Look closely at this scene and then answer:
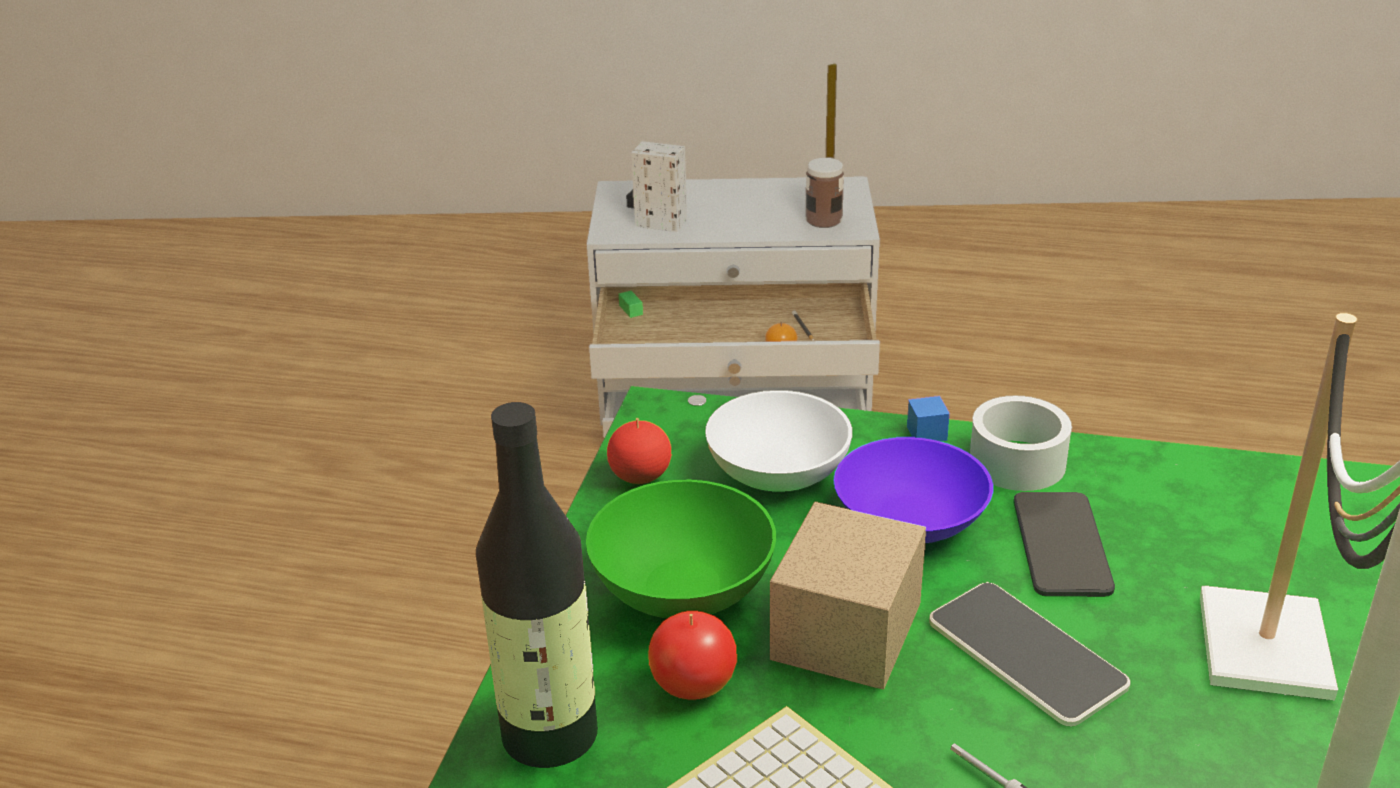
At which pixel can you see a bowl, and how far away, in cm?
(778, 439), 145.4 cm

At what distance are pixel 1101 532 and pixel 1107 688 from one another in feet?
0.702

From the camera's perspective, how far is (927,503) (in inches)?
53.69

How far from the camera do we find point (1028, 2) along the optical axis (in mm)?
3734

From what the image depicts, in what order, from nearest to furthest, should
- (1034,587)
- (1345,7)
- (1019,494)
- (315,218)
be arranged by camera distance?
1. (1034,587)
2. (1019,494)
3. (1345,7)
4. (315,218)

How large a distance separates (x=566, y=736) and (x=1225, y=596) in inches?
22.54

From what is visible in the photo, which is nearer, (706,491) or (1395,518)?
(1395,518)

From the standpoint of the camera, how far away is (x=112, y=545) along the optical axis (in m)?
2.846

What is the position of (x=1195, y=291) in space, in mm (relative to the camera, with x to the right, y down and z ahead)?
(1239, -256, 3595)

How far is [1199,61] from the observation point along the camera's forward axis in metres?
3.813

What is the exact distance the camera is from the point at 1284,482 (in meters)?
1.384

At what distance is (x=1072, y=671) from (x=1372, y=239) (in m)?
3.094

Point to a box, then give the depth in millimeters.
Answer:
(846, 594), 1133 millimeters

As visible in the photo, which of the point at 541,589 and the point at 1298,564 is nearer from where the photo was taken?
the point at 541,589

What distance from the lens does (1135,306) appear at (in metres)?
3.540

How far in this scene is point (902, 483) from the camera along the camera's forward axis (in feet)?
4.540

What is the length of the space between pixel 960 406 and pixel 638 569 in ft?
6.572

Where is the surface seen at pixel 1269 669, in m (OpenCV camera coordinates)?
(0.456, 0.221, 1.151)

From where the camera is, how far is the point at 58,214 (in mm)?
4105
